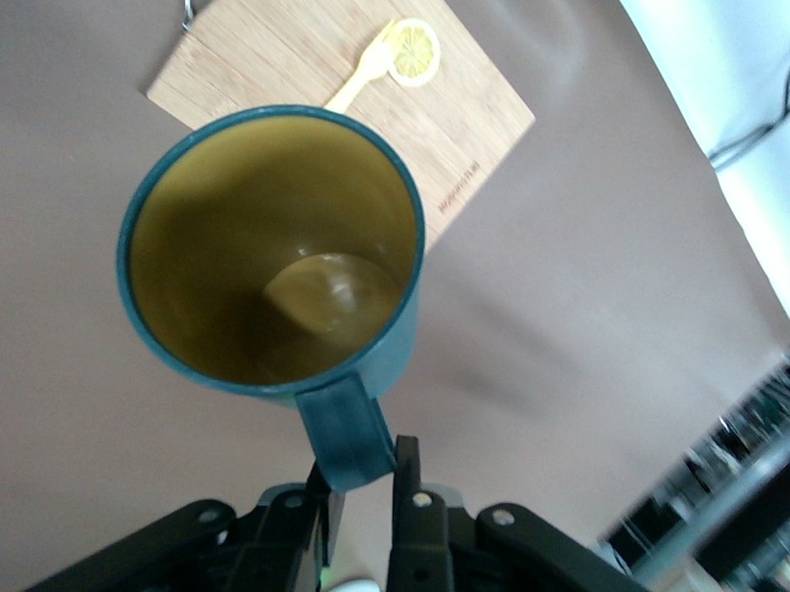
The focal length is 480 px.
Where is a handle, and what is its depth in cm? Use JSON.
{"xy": [349, 437], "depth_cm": 12.0}
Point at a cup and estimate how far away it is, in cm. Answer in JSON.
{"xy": [273, 239], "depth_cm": 19.0}
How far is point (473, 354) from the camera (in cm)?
73.3
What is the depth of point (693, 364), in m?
1.01
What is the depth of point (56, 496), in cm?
57.0
